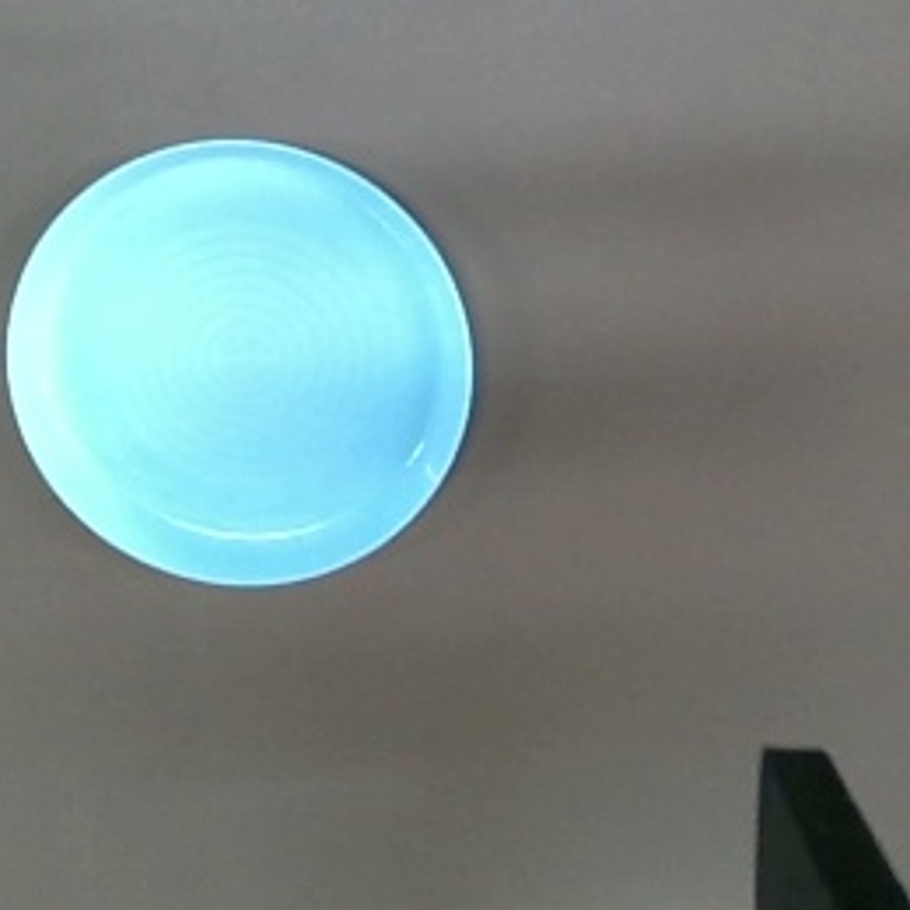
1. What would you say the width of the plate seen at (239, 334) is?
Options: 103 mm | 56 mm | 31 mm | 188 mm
188 mm
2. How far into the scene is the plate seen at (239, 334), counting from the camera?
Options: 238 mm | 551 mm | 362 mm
551 mm
